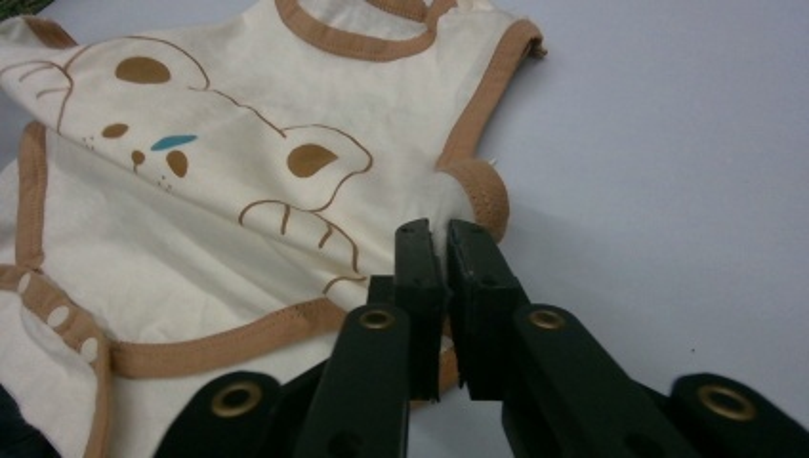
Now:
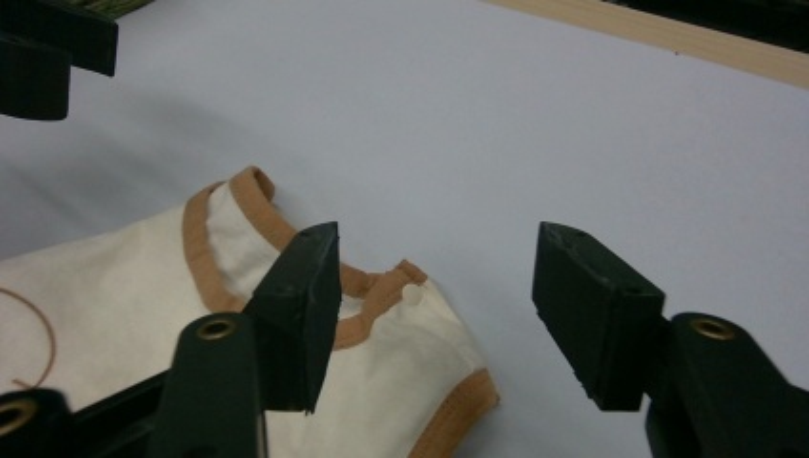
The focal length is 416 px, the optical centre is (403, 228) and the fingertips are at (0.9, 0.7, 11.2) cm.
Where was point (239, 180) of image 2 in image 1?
out of view
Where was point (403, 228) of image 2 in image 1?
out of view
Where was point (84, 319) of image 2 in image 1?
[221, 66]
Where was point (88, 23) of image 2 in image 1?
out of view
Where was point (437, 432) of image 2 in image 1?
[499, 65]
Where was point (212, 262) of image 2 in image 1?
[304, 13]
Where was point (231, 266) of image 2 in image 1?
[320, 14]
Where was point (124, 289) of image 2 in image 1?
[243, 49]
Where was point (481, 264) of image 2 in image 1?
out of view
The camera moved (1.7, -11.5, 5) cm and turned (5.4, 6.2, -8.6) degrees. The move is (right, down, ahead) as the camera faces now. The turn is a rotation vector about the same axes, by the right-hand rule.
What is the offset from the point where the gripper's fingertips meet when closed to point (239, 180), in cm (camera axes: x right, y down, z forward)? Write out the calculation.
Same point in image 1: out of view, so can't triangulate
Depth by eye ~ 18.9 cm
Right of the camera = (x - centre x) * depth / focal length = (239 - 403) * 18.9 / 416 = -7.5 cm
Down from the camera = (y - centre y) * depth / focal length = (180 - 228) * 18.9 / 416 = -2.2 cm
Offset = (right, down, depth) - fingertips = (-7.5, -2.2, 18.9) - (0.9, 0.7, 11.2) = (-8.4, -2.9, 7.7) cm
If I closed now, would that point be between the fingertips? no
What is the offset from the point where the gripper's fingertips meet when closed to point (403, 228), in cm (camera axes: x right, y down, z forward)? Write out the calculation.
Same point in image 1: out of view, so can't triangulate
Depth by eye ~ 20.3 cm
Right of the camera = (x - centre x) * depth / focal length = (403 - 403) * 20.3 / 416 = 0.0 cm
Down from the camera = (y - centre y) * depth / focal length = (228 - 228) * 20.3 / 416 = 0.0 cm
Offset = (right, down, depth) - fingertips = (0.0, 0.0, 20.3) - (0.9, 0.7, 11.2) = (-0.9, -0.7, 9.1) cm
If I closed now, would that point be between the fingertips? no
